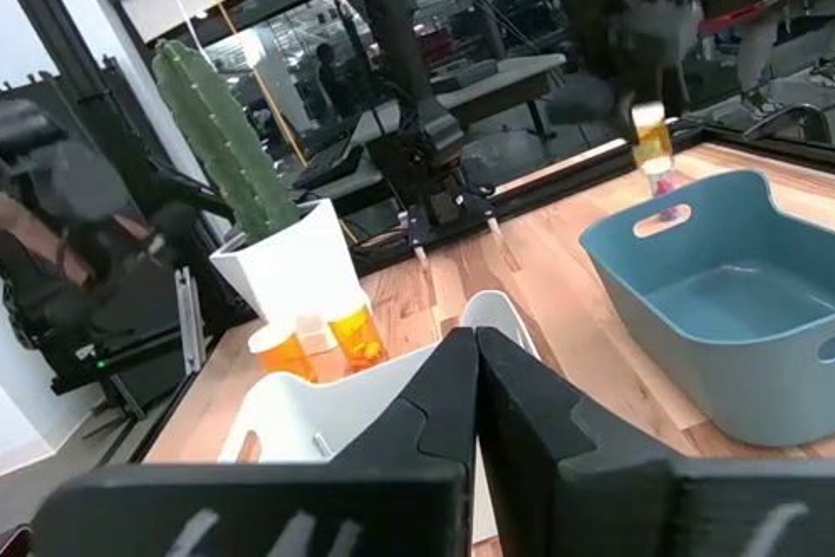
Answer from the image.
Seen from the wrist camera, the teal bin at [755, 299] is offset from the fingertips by 22 centimeters to the right.
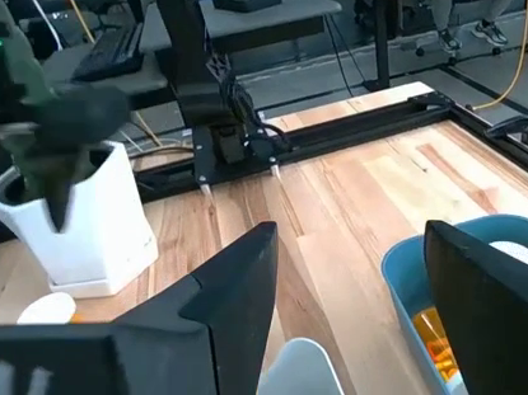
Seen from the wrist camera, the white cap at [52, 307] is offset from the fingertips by 25 centimeters to the left.
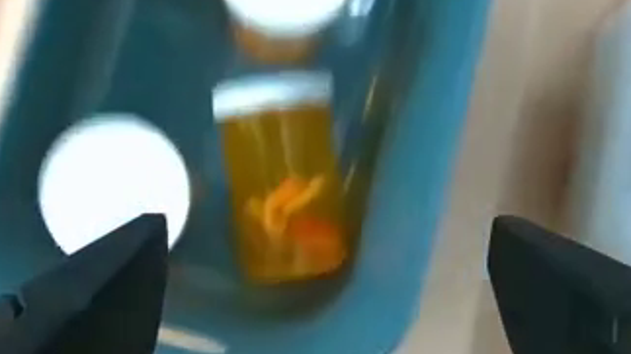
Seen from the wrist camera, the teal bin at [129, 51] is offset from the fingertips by 7 centimeters to the left.
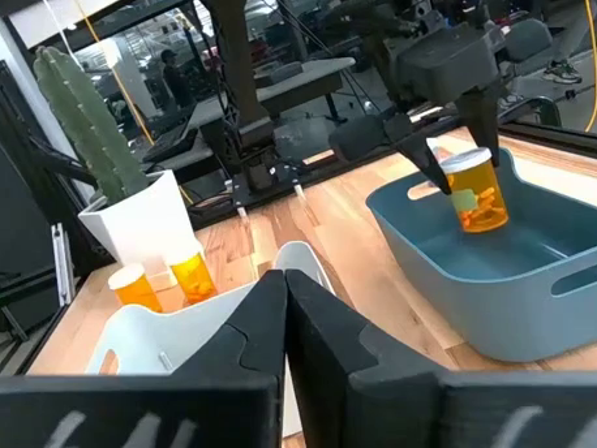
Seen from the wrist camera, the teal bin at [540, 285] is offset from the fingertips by 16 centimeters to the right.
